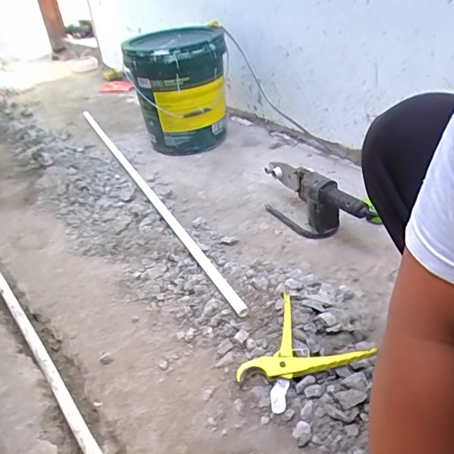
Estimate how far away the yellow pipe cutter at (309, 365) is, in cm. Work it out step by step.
Edges: (283, 292), (376, 351)
True span parallel to the image plane ≈ 16.4 cm
Span in pixels = sqrt((376 - 283)^2 + (351 - 292)^2) = 110 px
Focal length ≈ 420 px
Distance = focal length * true span / span in pixels = 420 * 16.4 / 110 = 62.6 cm
